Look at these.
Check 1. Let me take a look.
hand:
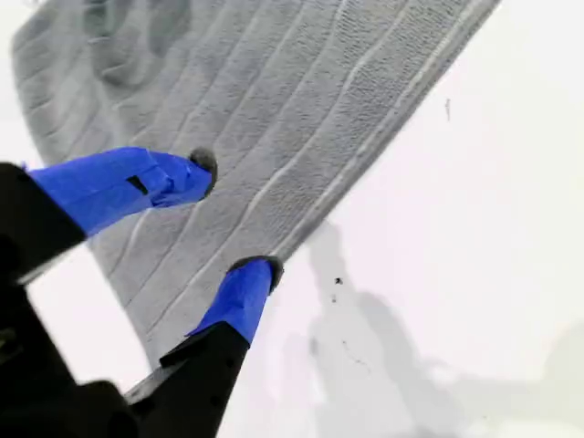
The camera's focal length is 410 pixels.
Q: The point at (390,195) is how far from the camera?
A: 17.8 centimeters.
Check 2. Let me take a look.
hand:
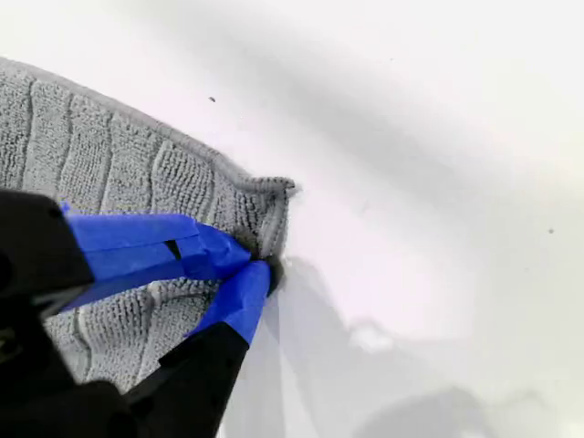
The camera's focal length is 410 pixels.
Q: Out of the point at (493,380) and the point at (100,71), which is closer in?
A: The point at (493,380).
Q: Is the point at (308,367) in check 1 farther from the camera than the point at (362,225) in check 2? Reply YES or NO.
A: YES.
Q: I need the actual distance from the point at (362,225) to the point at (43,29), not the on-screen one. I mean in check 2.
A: 14.4 centimeters.
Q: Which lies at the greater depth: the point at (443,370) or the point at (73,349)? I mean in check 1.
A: The point at (73,349).
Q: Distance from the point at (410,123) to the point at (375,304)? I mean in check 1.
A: 7.8 centimeters.
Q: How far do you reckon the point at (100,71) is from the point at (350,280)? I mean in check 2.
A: 11.9 centimeters.
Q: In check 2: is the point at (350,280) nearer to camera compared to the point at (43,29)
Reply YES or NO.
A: YES.
